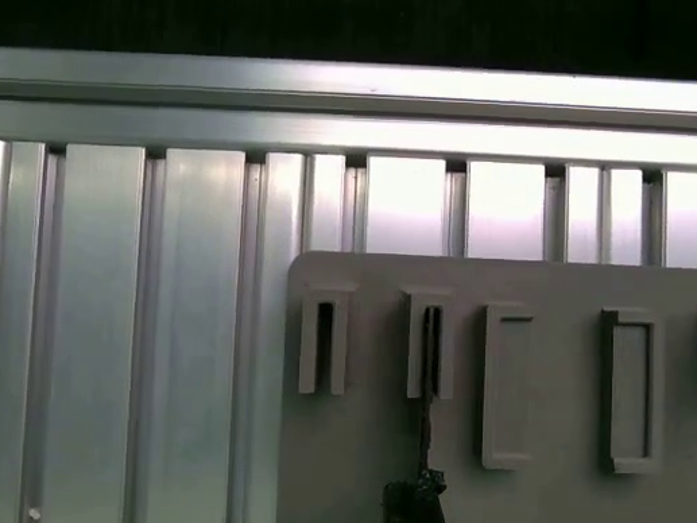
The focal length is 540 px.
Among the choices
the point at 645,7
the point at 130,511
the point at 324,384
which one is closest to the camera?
the point at 324,384

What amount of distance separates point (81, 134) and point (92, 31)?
103.3 centimetres

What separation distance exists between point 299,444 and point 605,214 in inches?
5.84

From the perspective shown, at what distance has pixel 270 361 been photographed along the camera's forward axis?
20.5 centimetres

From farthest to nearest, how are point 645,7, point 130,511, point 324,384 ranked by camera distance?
point 645,7 → point 130,511 → point 324,384

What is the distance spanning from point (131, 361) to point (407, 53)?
971 millimetres

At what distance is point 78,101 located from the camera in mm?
216

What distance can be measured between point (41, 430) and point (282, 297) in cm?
10.7

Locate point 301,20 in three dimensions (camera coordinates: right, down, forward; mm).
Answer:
(-91, -470, 1058)

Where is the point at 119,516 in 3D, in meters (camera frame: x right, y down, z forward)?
(-0.087, 0.098, 0.203)

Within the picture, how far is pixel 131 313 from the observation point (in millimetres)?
208

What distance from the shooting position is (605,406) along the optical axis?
190 mm

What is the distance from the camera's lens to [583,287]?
0.651 ft

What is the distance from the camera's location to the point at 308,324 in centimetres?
17.7

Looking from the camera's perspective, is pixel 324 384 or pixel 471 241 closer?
pixel 324 384

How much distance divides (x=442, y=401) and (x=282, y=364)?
6.2 cm

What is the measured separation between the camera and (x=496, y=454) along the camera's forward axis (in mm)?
185

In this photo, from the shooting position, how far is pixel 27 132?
8.43 inches

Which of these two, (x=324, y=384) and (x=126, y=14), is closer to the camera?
(x=324, y=384)

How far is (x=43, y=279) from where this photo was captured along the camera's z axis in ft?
0.692

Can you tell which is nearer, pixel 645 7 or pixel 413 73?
pixel 413 73

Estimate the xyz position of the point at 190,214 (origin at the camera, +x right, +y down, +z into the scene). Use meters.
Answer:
(-0.061, -0.018, 0.210)

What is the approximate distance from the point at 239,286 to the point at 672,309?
16.6cm
